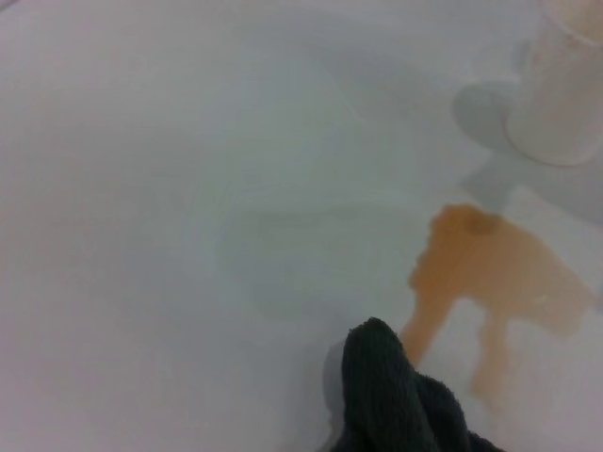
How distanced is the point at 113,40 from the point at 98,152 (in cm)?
10.4

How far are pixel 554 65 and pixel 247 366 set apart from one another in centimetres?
21.1

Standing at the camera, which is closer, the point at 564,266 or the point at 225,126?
the point at 564,266

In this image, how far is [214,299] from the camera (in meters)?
0.26

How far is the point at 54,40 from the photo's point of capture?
0.36 metres

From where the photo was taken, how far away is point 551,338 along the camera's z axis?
0.850 ft

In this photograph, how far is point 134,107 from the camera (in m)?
0.33

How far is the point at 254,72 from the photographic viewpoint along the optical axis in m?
0.36

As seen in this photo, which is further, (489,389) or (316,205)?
(316,205)

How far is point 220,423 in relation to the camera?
0.723 ft

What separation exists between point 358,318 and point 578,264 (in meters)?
0.12

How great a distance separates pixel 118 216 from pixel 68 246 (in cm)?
2.7

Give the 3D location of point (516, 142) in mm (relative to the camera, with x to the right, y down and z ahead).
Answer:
(130, -50, 340)

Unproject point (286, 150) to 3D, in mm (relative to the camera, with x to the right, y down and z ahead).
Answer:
(-5, -44, 322)

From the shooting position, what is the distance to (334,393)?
0.763 ft

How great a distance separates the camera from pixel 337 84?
36.5 centimetres

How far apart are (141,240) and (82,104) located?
0.11m

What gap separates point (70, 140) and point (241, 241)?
113 millimetres

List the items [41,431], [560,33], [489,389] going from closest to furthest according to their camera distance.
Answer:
1. [41,431]
2. [489,389]
3. [560,33]

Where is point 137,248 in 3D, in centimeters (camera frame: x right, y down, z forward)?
(-7.4, 0.9, 26.9)

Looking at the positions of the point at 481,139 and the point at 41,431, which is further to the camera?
the point at 481,139

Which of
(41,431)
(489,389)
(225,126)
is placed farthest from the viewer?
(225,126)

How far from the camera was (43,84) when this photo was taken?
33.7 cm
